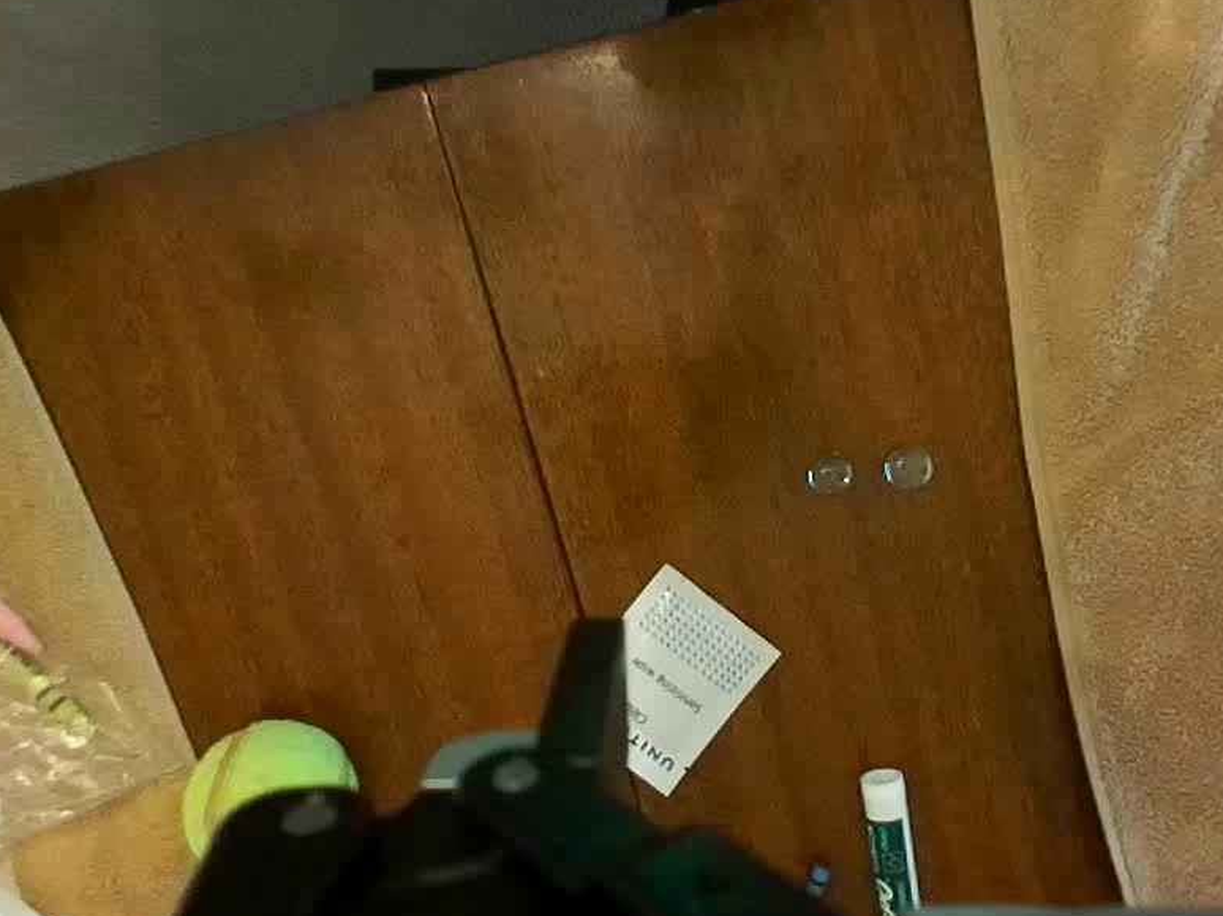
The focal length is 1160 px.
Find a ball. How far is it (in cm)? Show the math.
Location: (270, 758)
Edges: (184, 808), (338, 742)
Apparent size = sqrt((338 - 184)^2 + (808 - 742)^2) = 168 px
Real size ≈ 6.3 cm
Distance from the camera = focal length * real size / apparent size = 1160 * 6.3 / 168 = 43.5 cm
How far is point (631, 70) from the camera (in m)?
0.47
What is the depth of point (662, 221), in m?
0.47
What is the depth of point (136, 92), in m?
1.16
